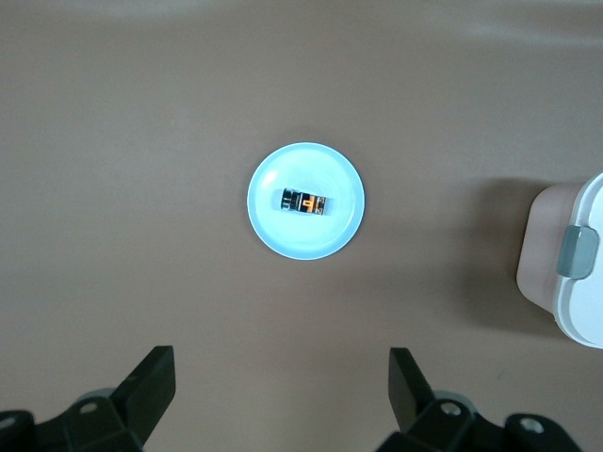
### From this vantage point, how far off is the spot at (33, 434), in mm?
99 millimeters

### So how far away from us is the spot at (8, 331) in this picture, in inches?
24.3 inches

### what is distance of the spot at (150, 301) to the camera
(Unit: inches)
24.2 inches

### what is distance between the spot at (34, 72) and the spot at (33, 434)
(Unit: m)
0.666 meters

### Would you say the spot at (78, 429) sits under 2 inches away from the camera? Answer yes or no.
no

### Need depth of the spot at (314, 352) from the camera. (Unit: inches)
24.6 inches

